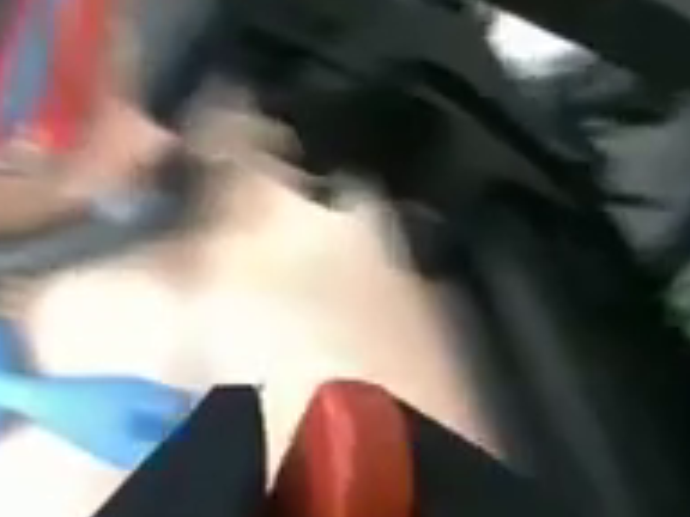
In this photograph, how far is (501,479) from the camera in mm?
88

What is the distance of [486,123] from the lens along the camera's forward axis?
20.2 cm

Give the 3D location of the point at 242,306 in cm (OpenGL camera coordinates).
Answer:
(-2.5, -1.1, -27.7)

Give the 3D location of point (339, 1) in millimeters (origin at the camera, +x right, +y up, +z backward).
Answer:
(-2, 47, -211)

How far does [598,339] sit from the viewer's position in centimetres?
17.4

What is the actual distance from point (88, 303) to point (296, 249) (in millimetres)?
140

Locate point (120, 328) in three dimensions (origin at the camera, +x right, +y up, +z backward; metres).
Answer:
(-0.068, -0.021, -0.346)

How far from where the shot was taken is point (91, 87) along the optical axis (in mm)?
457

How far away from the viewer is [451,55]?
0.21m

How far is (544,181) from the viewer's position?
0.19 m

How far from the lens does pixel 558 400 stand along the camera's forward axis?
0.555 feet

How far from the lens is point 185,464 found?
0.09m

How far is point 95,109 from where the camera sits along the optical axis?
0.45m
